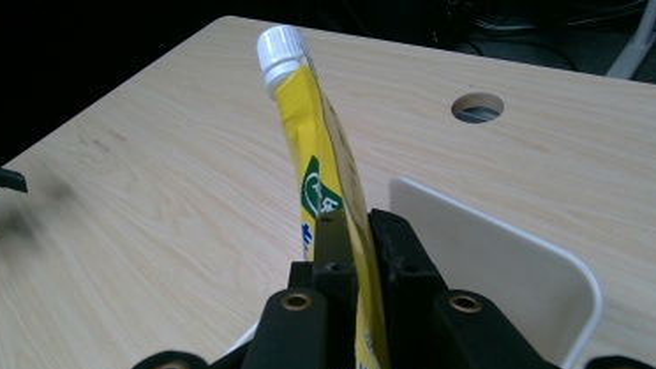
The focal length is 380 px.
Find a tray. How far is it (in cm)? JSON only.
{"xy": [514, 265], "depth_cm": 19.7}
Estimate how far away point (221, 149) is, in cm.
44.8
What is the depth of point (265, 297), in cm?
30.6
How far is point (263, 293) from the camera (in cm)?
30.8
